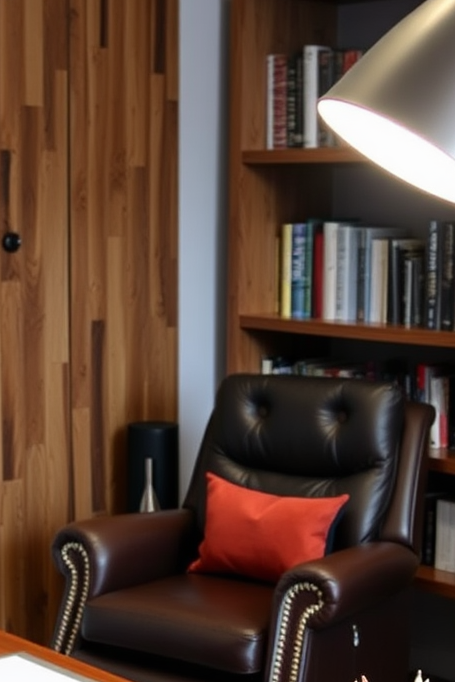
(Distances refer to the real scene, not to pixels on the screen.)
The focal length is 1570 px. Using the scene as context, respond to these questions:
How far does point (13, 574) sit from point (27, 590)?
76mm

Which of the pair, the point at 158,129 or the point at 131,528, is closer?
the point at 131,528

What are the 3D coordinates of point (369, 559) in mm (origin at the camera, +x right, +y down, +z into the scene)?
(333, 511, 3661)

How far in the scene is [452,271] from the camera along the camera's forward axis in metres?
4.29

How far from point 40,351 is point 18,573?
65 cm

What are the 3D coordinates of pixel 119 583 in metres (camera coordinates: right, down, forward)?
(-0.27, 0.60, 3.87)

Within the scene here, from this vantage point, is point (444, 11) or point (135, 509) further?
point (135, 509)

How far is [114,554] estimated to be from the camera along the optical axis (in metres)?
3.86

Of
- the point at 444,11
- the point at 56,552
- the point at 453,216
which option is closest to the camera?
the point at 444,11

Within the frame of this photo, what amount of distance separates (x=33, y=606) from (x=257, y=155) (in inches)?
59.2

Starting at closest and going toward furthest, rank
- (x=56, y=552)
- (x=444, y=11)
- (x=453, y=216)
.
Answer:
(x=444, y=11)
(x=56, y=552)
(x=453, y=216)

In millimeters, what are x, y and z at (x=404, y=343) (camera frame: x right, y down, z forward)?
(513, 9, 4592)

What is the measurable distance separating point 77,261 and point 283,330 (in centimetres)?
64

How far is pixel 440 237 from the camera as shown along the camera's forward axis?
431 cm

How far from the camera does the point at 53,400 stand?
4.59 metres

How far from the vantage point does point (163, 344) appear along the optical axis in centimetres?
488

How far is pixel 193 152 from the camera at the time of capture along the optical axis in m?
4.94

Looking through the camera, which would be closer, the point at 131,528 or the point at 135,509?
the point at 131,528

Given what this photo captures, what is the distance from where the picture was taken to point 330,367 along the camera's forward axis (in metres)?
4.75

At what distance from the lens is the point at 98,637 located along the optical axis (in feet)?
12.2

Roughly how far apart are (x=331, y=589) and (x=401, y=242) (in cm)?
136

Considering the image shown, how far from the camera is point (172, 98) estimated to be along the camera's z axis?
4862 millimetres

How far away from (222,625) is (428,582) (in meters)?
0.94
